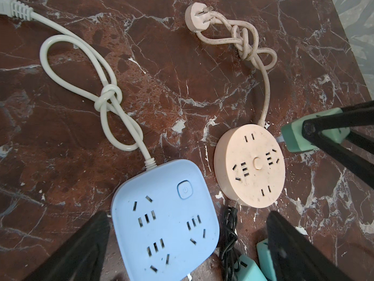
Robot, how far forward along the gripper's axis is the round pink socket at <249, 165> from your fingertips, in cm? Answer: around 12.2 centimetres
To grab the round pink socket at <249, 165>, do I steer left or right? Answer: right
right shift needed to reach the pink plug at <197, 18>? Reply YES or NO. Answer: YES
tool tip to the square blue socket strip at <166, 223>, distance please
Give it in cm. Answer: around 9.4 centimetres
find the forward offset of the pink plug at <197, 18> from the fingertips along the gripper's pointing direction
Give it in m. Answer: around 0.229 metres
